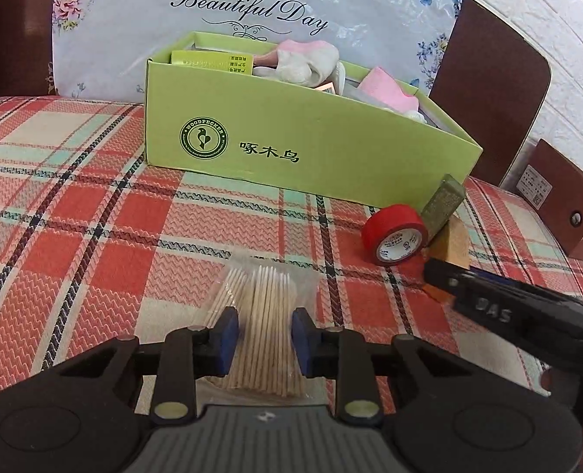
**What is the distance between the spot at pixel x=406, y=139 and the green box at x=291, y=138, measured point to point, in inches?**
3.5in.

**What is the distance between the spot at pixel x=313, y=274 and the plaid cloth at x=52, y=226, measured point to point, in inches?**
6.9in.

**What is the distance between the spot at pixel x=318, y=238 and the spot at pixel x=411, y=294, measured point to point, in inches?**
3.1in.

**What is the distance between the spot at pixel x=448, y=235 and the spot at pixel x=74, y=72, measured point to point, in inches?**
17.4in.

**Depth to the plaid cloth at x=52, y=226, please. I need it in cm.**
16.8cm.

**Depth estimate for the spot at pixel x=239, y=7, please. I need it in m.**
0.279m.

